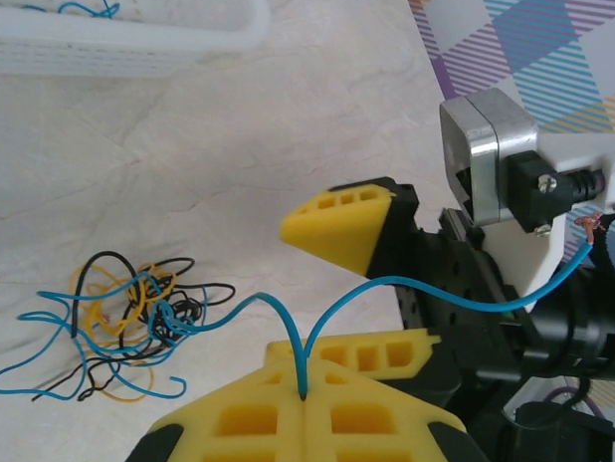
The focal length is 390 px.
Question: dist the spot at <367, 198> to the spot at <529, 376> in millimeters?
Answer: 115 mm

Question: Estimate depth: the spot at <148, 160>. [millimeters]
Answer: 303 mm

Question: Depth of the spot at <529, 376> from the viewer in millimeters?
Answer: 142 mm

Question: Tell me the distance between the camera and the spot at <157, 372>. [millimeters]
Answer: 271 mm

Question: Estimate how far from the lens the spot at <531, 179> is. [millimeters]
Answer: 125 mm

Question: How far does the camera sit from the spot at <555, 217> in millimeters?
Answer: 137 mm

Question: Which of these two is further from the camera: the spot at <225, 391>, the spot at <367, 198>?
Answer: the spot at <367, 198>

